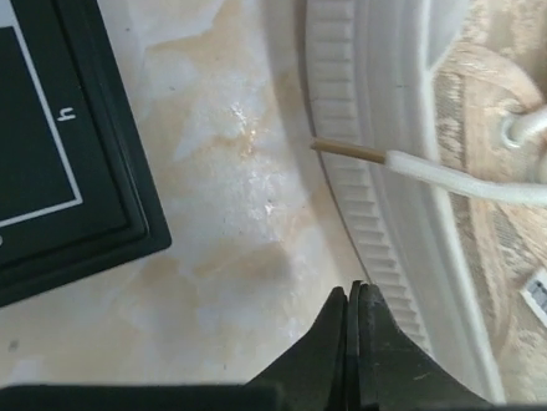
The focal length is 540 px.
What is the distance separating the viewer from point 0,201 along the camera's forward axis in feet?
0.376

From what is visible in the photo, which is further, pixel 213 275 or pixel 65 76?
pixel 213 275

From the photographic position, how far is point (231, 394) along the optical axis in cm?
3.4

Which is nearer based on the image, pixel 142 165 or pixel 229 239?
pixel 142 165

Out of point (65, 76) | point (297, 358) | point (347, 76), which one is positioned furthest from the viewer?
point (347, 76)

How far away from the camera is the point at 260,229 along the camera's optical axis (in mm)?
161

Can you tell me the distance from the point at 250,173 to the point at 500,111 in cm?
7.1

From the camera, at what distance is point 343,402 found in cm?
7.1

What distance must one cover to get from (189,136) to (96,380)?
68 millimetres

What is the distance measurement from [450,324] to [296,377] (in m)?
0.067

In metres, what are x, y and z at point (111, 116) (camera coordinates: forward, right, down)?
(0.121, -0.034, -0.019)

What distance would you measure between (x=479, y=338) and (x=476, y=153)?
4.7 centimetres

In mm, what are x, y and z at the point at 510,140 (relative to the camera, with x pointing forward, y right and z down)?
(130, 60, -17)

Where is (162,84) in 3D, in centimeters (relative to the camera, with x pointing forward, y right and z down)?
(14.5, -2.8, -3.1)

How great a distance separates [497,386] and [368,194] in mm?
62

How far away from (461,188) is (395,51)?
36mm

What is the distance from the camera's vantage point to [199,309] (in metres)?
0.156

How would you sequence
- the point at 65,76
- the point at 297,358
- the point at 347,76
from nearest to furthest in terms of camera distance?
the point at 297,358
the point at 65,76
the point at 347,76

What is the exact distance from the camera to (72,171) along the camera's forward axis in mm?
119

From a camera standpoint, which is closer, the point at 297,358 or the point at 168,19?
the point at 297,358

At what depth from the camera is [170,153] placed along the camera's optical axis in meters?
0.148

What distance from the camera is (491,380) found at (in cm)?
13.2

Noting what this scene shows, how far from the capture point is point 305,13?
15.8cm
